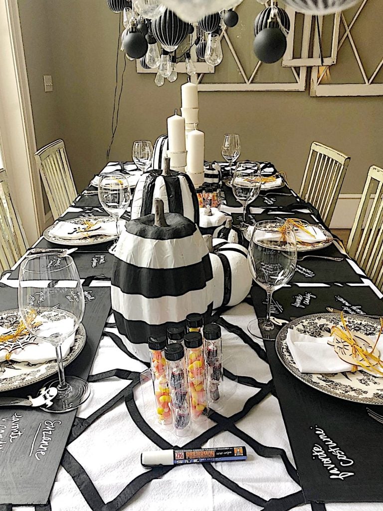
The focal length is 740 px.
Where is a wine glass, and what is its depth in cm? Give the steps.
Position in the image: (55, 317)
Endpoints: (44, 254), (70, 409)
Apparent span = sqrt((70 - 44)^2 + (409 - 254)^2) = 157 px
Real span: about 23.6 cm
Depth = focal length * real span / apparent span = 740 * 23.6 / 157 = 111.2 cm
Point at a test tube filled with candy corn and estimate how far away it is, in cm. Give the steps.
Position in the image: (160, 380)
Endpoints: (155, 338), (165, 424)
Apparent span = sqrt((165 - 155)^2 + (424 - 338)^2) = 87 px
Real span: about 12.8 cm
Depth = focal length * real span / apparent span = 740 * 12.8 / 87 = 108.9 cm
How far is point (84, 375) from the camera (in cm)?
118.3
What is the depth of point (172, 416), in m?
1.074
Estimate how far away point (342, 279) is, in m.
1.549
